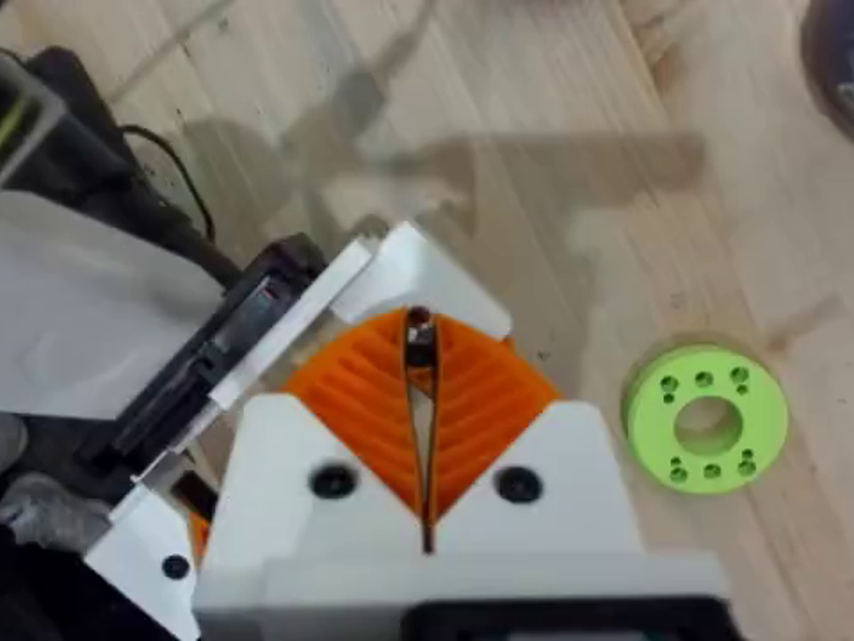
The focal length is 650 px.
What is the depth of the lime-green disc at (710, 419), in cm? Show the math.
Actual span ≈ 9.0 cm
Edge pixels: (625, 419), (787, 419)
Span in pixels = 787 - 625 = 162 px
Distance = focal length × actual span / span in pixels = 650 × 9.0 / 162 = 36.1 cm
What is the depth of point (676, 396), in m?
0.374
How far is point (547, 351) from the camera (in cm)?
39.7
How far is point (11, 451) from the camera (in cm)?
143.2
